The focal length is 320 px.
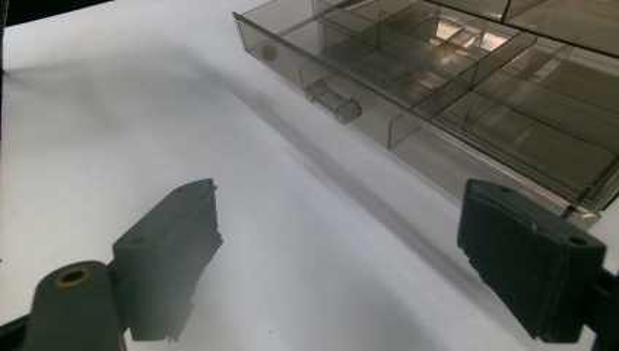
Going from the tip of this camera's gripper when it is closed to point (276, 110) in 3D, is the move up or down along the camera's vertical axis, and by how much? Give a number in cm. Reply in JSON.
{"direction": "up", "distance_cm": 5.7}

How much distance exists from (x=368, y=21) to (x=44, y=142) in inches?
10.06

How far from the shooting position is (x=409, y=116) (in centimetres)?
13.5

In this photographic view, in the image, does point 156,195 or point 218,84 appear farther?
point 218,84

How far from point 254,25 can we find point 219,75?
8.6 cm

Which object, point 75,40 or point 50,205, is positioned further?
point 75,40

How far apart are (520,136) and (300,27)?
0.18 metres

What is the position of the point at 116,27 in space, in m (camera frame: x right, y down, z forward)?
(-0.230, -0.178, 0.376)

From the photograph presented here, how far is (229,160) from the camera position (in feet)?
0.67

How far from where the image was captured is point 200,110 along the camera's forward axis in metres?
0.25

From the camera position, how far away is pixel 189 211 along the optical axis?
7.9 cm

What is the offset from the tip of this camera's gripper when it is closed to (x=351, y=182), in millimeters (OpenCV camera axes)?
(16, -5, 72)

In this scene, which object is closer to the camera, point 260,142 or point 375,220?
point 375,220

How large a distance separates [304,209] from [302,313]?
0.181ft

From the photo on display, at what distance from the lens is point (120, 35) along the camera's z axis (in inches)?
14.06

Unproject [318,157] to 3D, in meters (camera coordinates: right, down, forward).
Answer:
(0.007, -0.012, 0.200)

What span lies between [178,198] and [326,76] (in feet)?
0.36

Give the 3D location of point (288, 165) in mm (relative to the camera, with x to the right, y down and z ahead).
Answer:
(-12, -6, 197)

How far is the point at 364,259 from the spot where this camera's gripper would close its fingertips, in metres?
0.05

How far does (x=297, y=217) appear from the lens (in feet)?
0.56

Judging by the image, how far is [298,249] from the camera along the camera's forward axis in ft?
0.52

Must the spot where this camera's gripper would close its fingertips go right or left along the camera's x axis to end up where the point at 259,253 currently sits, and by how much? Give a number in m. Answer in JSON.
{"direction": "left", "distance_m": 0.034}

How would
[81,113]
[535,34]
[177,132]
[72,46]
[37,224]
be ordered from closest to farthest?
[535,34], [37,224], [177,132], [81,113], [72,46]

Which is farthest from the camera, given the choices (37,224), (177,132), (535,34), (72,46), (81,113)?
(72,46)

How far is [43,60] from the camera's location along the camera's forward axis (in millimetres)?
331

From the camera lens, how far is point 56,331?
0.05m
